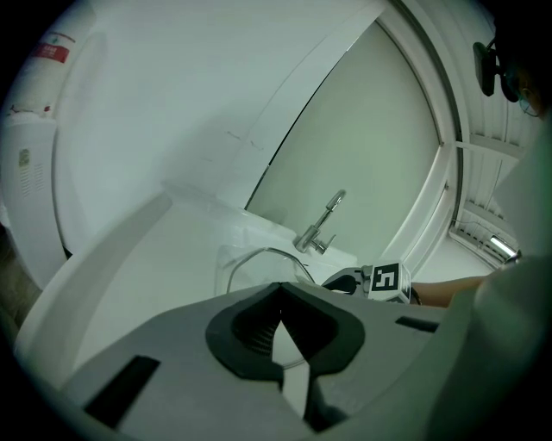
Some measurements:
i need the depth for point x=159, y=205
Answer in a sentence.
Point x=159, y=205 appears at a camera distance of 0.260 metres.
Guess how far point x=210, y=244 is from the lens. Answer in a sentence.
Point x=210, y=244 sits 0.299 metres from the camera.
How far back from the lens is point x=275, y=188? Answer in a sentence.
Point x=275, y=188 sits 0.575 metres from the camera.
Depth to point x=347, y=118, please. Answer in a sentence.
The image puts point x=347, y=118 at a depth of 0.512 metres.
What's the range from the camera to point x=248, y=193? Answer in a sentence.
The estimated depth of point x=248, y=193 from the camera is 0.408 metres.
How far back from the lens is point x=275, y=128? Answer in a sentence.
Seen from the camera, point x=275, y=128 lies at a depth of 0.343 metres.
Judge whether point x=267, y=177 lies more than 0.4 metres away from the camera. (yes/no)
Yes
